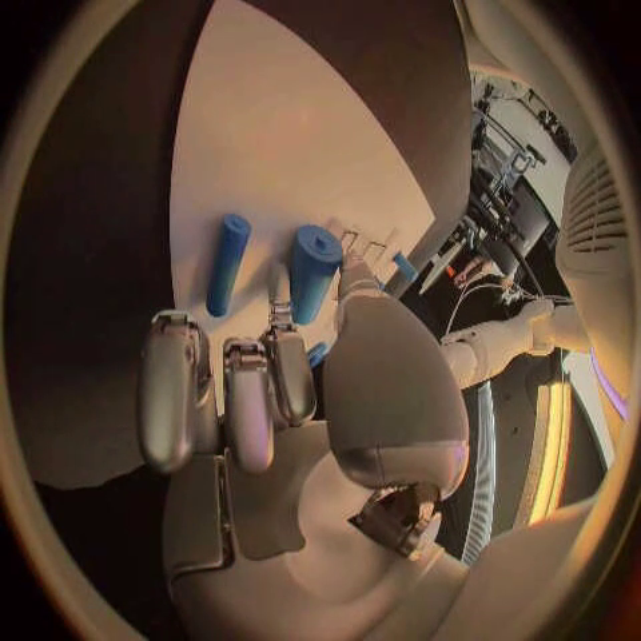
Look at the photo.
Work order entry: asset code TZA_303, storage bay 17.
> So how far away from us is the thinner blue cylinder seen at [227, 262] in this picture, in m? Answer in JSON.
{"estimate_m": 0.080}
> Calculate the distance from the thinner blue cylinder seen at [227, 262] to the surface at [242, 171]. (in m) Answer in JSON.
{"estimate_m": 0.036}
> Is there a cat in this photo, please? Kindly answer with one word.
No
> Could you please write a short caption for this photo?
A robotic hand reaches towards blue objects on a pale surface, seen through a round wide-angle view.
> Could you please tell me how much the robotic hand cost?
I'm sorry, but the price of the robotic hand can't be told from the photo.
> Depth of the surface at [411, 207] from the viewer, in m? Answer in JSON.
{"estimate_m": 0.199}
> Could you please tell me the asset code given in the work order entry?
The asset code is TZA_303.
